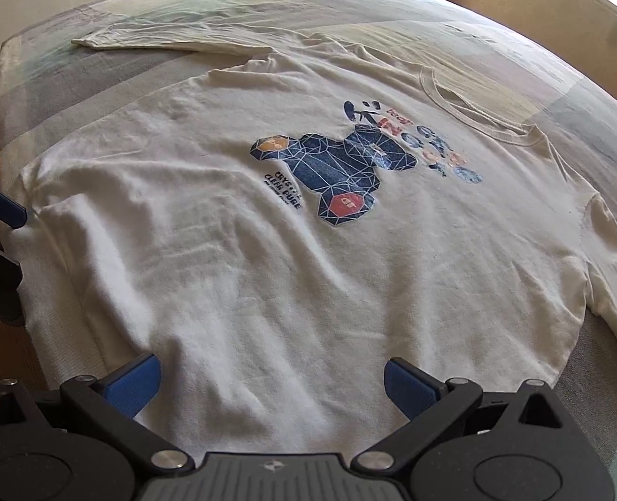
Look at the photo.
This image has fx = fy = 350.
Check whether the distance from the camera to point (370,299) exceeds 40 cm.
No

Figure out whether point (516,405) or point (457,165) is nearer the camera.
Point (516,405)

Find out if point (368,9) is farther than 33 cm from the camera
Yes

What depth would a depth sensor at the camera report for point (11,230)?
~20.1 cm

